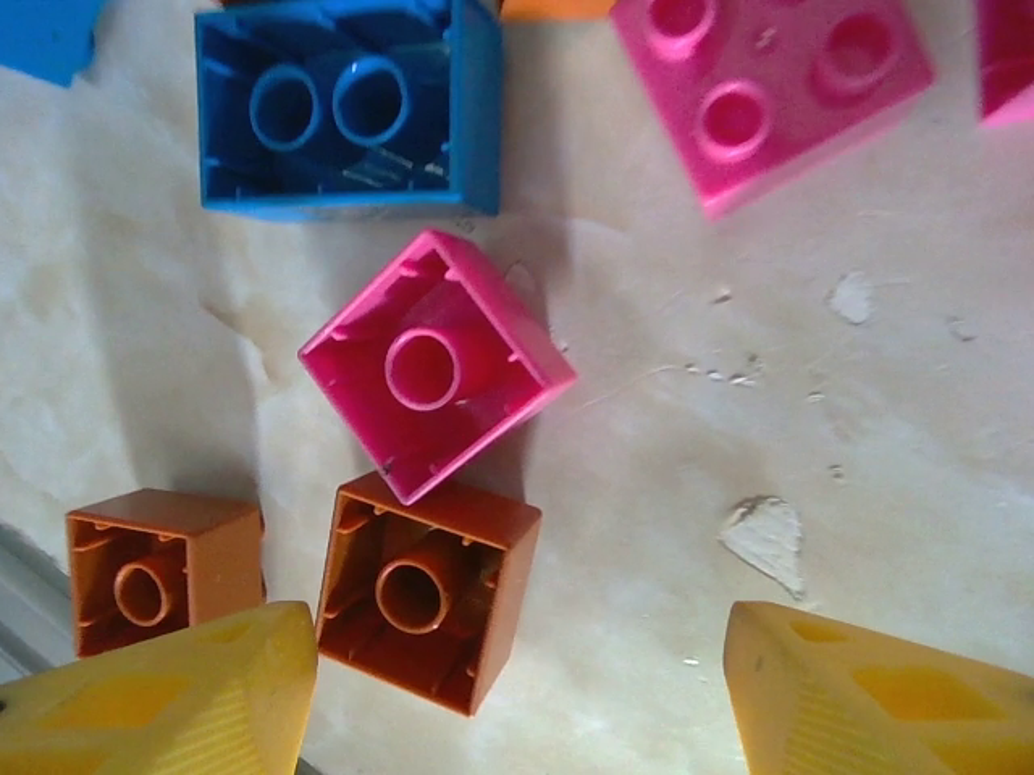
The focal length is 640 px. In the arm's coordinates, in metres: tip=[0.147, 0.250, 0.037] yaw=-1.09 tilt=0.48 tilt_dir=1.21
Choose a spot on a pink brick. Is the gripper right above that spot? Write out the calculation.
Pink brick: at (1004, 49)
Going straight down, the gripper lands at: (569, 566)
Gap right in the image ~ 0.063 m
Gap up in the image ~ 0.083 m
Image right, in the arm's axes = (cos(yaw), sin(yaw)) = (cos(-1.09), sin(-1.09)) = (0.462, -0.887)
Image up, in the arm's axes = (-sin(yaw), cos(yaw)) = (0.887, 0.462)
Move = gap right * image right + gap up * image up = 0.063 * (0.462, -0.887) + 0.083 * (0.887, 0.462) = (0.103, -0.018) m
Target = tip + move = (0.147, 0.250) + (0.103, -0.018) = (0.250, 0.232) m
Distance to move = sqrt(0.103**2 + (-0.018)**2) = 0.105 m
Lined up (within 0.02 m)? 0.105 >= 0.02, so no
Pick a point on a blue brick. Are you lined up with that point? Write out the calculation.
Blue brick: at (346, 108)
Going straight down, the gripper lands at: (569, 566)
Gap right in the image ~ -0.031 m
Gap up in the image ~ 0.079 m
Image right, in the arm's axes = (cos(yaw), sin(yaw)) = (cos(-1.09), sin(-1.09)) = (0.462, -0.887)
Image up, in the arm's axes = (-sin(yaw), cos(yaw)) = (0.887, 0.462)
Move = gap right * image right + gap up * image up = -0.031 * (0.462, -0.887) + 0.079 * (0.887, 0.462) = (0.056, 0.064) m
Target = tip + move = (0.147, 0.250) + (0.056, 0.064) = (0.203, 0.314) m
Distance to move = sqrt(0.056**2 + 0.064**2) = 0.085 m
Lined up (within 0.02 m)? 0.085 >= 0.02, so no
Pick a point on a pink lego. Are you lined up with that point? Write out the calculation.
Pink lego: at (437, 362)
Going straight down, the gripper lands at: (569, 566)
Gap right in the image ~ -0.019 m
Gap up in the image ~ 0.039 m
Image right, in the arm's axes = (cos(yaw), sin(yaw)) = (cos(-1.09), sin(-1.09)) = (0.462, -0.887)
Image up, in the arm's axes = (-sin(yaw), cos(yaw)) = (0.887, 0.462)
Move = gap right * image right + gap up * image up = -0.019 * (0.462, -0.887) + 0.039 * (0.887, 0.462) = (0.026, 0.035) m
Target = tip + move = (0.147, 0.250) + (0.026, 0.035) = (0.173, 0.285) m
Distance to move = sqrt(0.026**2 + 0.035**2) = 0.044 m
Lined up (within 0.02 m)? 0.044 >= 0.02, so no
